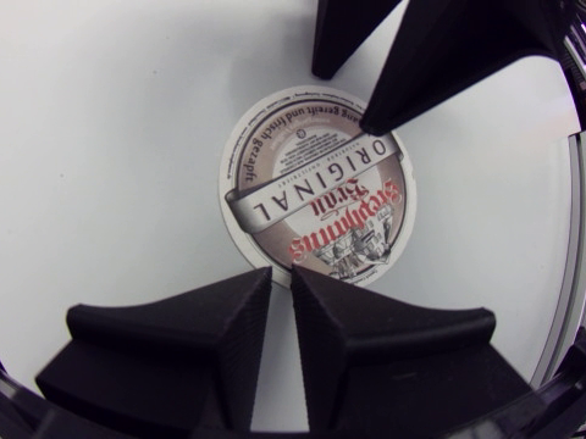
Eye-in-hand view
Q: Give the 3D distance separating the coaster at 316,201 and the surface at 405,127. [mm]
A: 73mm
Q: Depth reading at the surface at 84,124, in mm?
A: 99mm
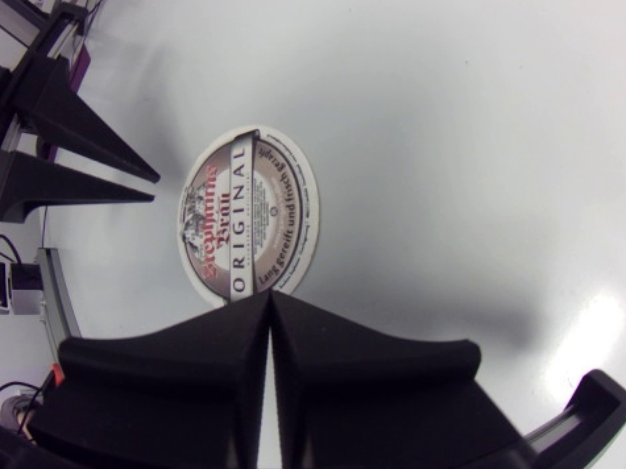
Q: Give the 3D distance separating the coaster at 249,214 and the surface at 240,52. [mm]
A: 106mm
Q: Depth reading at the surface at 110,70, in mm?
A: 298mm
